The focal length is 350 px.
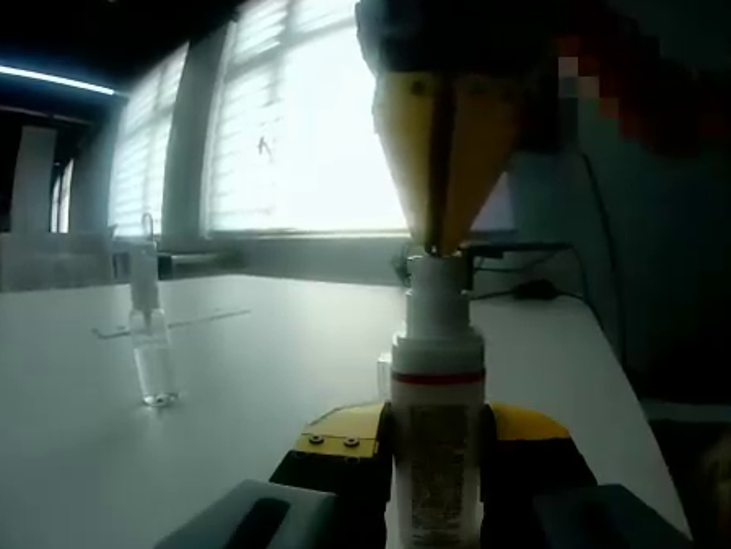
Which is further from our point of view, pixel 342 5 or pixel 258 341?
pixel 342 5

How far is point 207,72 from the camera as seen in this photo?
81.55 inches

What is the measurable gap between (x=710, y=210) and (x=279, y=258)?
1.928 meters

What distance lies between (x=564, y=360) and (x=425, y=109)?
0.315 meters

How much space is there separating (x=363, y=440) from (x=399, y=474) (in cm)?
2.3

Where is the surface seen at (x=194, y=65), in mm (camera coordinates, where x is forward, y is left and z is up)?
(2187, 1482, 1635)

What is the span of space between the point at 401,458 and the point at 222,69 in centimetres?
265.3

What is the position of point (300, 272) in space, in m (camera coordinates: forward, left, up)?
(1.661, 0.318, 0.007)

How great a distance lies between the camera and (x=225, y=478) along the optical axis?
0.147 m

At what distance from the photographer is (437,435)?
90 millimetres

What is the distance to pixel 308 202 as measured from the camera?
5.371ft

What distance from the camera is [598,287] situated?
1.006 metres

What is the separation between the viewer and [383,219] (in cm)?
145.2

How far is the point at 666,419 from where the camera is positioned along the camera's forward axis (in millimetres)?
225

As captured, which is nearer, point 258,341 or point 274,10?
point 258,341

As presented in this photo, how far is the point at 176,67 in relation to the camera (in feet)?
7.851

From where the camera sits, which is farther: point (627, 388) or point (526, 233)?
point (526, 233)
